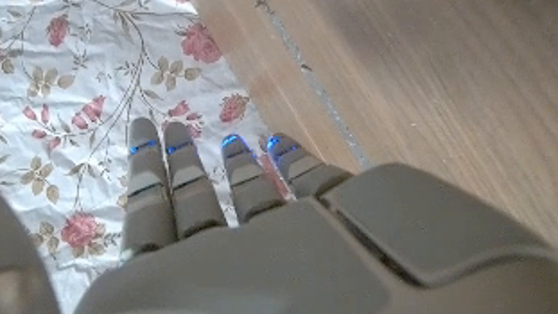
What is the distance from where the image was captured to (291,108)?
41.7cm

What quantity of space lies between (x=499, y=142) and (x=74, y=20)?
1.801 feet

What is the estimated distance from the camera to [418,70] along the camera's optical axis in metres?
0.204

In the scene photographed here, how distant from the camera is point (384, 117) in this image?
261 mm

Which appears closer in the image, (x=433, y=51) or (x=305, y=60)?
(x=433, y=51)

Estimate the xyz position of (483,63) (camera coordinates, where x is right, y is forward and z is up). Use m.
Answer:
(0.073, 0.168, 0.032)

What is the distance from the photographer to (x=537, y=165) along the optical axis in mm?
178

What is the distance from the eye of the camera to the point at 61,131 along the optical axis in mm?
517

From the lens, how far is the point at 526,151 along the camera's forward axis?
7.06 inches

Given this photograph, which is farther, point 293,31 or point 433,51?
point 293,31

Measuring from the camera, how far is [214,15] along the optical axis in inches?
18.70

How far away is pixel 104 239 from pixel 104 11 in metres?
0.304

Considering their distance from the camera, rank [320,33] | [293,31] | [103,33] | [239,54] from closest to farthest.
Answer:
[320,33] < [293,31] < [239,54] < [103,33]

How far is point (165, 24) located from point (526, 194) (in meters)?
0.490

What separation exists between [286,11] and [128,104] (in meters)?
0.326

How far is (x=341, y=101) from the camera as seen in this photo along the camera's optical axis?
0.302m

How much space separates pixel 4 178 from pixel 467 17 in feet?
1.877

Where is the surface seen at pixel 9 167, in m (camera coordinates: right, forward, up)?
(-0.381, 0.504, -0.016)

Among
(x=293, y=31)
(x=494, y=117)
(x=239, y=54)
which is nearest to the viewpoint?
(x=494, y=117)

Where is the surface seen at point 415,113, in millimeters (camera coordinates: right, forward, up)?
(67, 229, 21)

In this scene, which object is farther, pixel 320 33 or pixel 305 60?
pixel 305 60

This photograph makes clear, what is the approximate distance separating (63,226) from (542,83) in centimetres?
52.9

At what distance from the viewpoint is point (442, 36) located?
0.177 m
